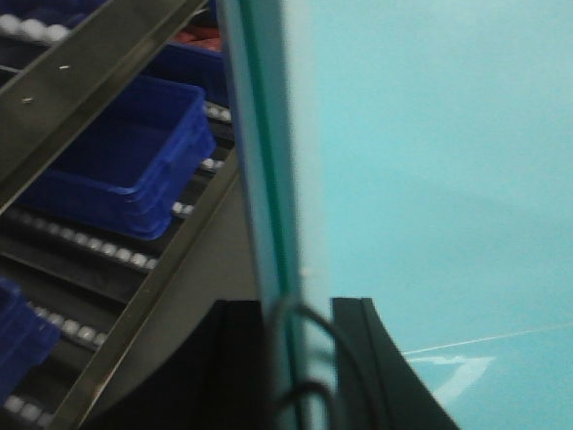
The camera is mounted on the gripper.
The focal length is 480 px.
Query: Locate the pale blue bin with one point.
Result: (451,172)
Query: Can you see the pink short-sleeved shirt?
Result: no
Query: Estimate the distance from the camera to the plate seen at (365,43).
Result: not in view
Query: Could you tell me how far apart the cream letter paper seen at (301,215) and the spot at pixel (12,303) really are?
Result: cream letter paper not found
